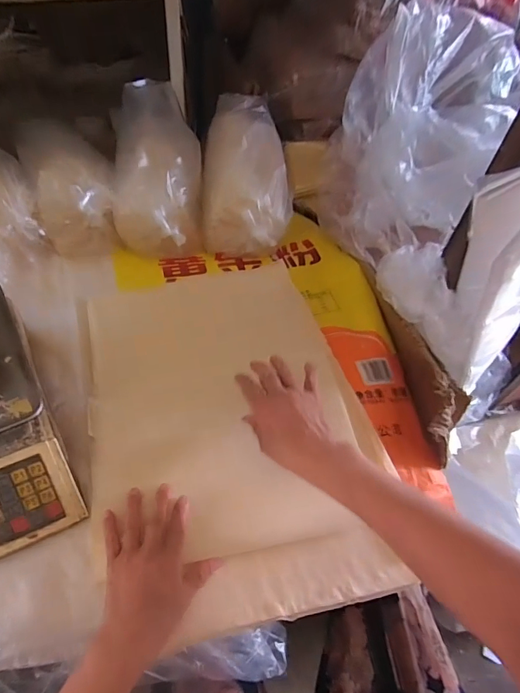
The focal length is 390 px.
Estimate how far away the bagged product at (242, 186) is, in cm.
68.9
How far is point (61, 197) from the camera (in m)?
0.62
